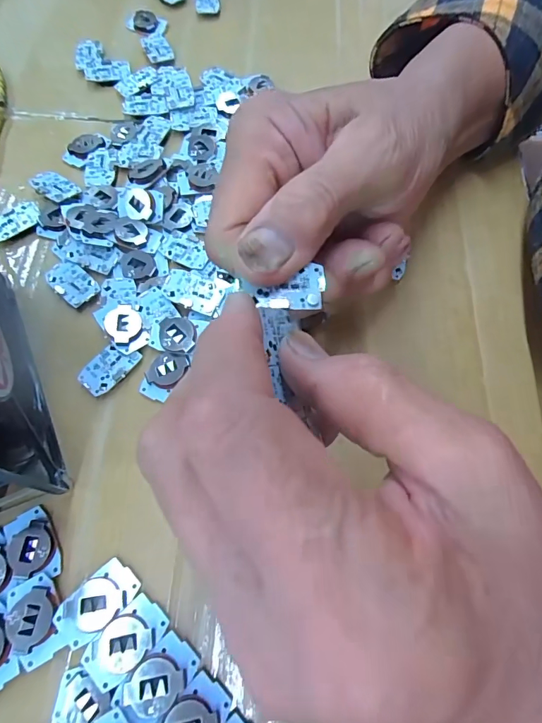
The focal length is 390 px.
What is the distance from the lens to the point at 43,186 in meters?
0.228

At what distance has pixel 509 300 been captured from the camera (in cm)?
21.3

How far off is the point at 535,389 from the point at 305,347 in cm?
14.4

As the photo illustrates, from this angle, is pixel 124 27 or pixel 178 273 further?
pixel 124 27

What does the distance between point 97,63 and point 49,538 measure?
296mm

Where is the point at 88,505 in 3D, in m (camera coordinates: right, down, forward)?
(-0.081, 0.063, 0.174)

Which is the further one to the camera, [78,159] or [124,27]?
[124,27]

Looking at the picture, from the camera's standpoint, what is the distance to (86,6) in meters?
0.301

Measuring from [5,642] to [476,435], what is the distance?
0.587 ft

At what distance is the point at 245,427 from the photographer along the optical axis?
71mm

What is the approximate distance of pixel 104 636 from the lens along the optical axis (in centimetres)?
14.8

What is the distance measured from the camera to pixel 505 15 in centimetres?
19.6

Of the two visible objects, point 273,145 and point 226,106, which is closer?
point 273,145

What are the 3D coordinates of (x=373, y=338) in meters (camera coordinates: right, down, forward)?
(0.054, -0.012, 0.205)

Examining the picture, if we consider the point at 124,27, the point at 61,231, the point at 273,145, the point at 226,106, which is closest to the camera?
the point at 273,145

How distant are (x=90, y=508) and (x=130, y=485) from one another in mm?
19

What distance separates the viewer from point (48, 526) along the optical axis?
6.58 inches

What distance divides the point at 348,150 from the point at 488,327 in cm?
13.1

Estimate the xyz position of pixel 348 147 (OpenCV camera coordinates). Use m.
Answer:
(0.026, -0.071, 0.130)

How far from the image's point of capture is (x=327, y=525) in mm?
65

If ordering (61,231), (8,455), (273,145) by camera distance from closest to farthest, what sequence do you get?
(273,145), (8,455), (61,231)

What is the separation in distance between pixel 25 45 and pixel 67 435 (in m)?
0.294

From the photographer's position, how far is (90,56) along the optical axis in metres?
0.272
